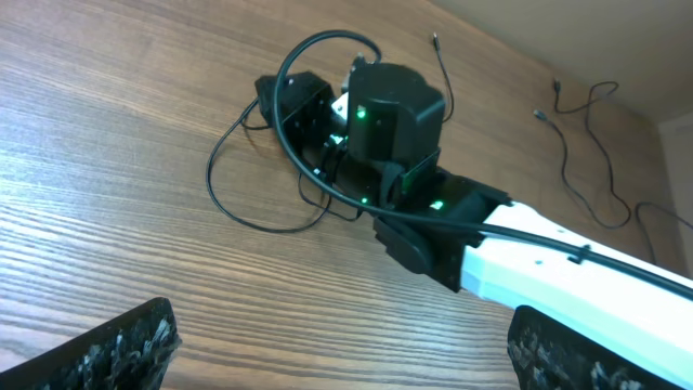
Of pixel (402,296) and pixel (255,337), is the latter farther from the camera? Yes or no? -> no
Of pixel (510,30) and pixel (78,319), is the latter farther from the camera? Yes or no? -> no
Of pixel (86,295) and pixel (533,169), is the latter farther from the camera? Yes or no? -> yes
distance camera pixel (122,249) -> 34.1 cm
